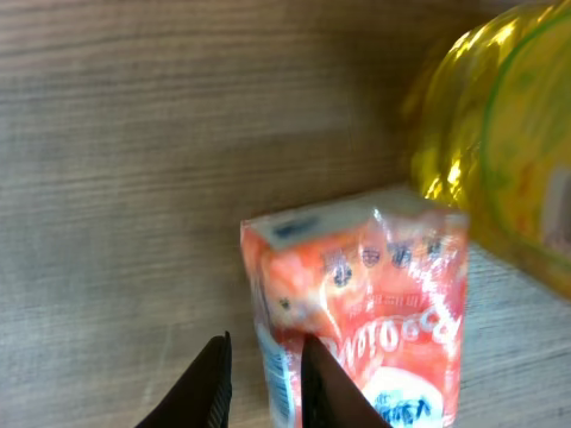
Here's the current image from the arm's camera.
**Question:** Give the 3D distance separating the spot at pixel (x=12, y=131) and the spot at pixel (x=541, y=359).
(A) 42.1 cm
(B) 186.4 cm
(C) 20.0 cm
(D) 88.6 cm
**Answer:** (C) 20.0 cm

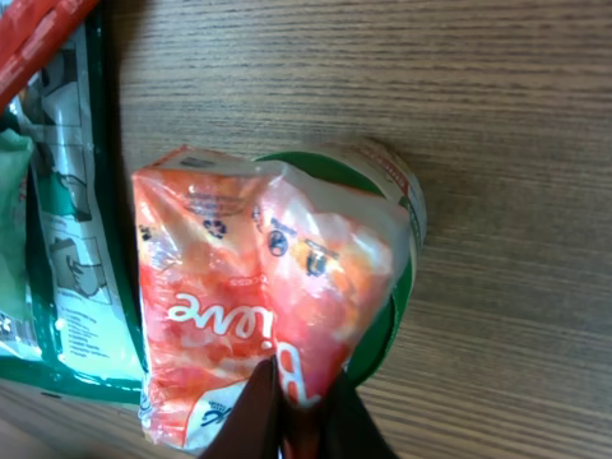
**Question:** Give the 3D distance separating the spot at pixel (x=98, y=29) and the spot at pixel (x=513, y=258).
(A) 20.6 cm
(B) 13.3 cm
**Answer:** (A) 20.6 cm

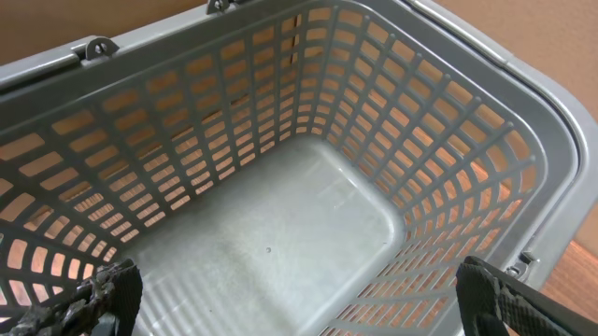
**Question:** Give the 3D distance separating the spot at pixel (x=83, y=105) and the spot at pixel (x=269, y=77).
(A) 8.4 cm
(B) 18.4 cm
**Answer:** (B) 18.4 cm

